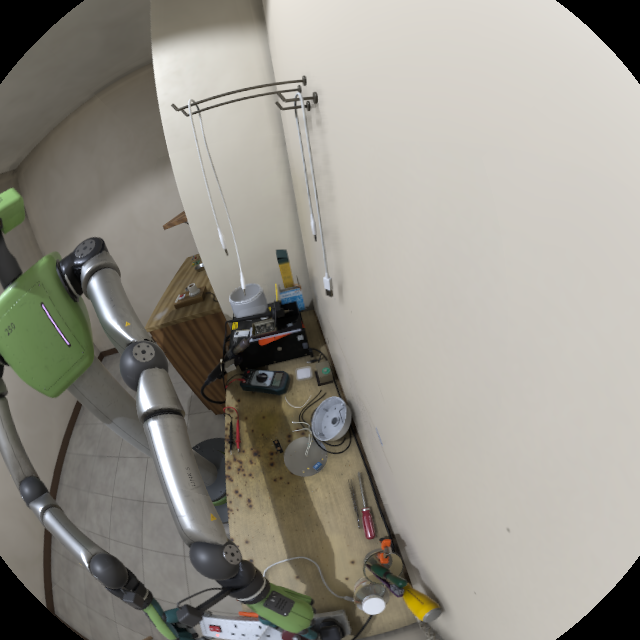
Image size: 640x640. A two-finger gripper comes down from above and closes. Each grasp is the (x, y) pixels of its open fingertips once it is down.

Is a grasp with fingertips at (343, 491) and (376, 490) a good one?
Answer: No

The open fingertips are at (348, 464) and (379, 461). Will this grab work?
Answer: No

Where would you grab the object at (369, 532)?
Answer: [[355, 514], [376, 510]]

